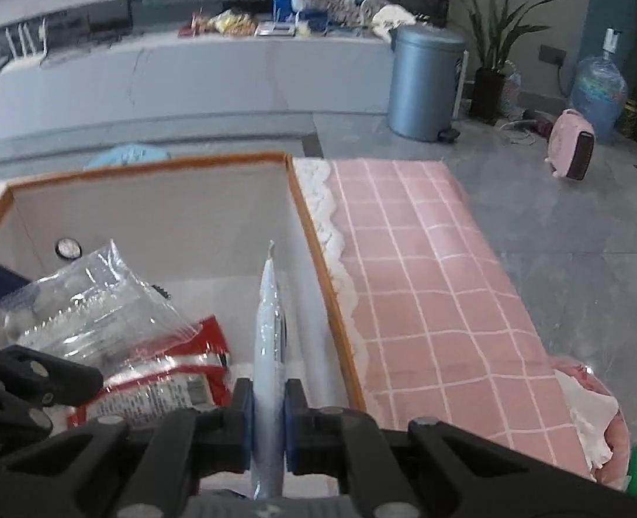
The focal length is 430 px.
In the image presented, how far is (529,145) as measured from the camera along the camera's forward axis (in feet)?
5.402

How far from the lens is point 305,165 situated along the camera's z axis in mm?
514

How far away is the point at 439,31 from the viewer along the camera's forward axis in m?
1.377

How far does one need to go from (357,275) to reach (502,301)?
0.443 ft

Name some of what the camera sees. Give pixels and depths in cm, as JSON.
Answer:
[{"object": "box", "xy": [312, 242], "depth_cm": 24.2}, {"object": "white packet", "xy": [271, 324], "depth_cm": 13.3}, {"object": "red-and-white packet", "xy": [172, 377], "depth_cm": 25.8}]

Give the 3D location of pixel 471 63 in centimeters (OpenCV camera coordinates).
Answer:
(70.8, -88.1, 175.2)

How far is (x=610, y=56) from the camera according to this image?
1640mm

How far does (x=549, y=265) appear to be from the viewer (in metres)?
1.093

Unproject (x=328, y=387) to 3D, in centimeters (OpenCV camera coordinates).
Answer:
(0.6, 6.7, 22.3)

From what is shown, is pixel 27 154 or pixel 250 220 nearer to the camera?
pixel 250 220

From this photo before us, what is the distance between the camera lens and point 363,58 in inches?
60.06

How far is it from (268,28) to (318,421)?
1744 millimetres

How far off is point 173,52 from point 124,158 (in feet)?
2.078

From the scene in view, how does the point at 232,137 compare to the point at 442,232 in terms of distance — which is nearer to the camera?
the point at 442,232

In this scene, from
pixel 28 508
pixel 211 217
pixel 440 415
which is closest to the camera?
pixel 28 508

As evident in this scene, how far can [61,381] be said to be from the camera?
140 mm

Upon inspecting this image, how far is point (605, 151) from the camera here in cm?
176.2

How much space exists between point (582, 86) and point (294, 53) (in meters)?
1.434
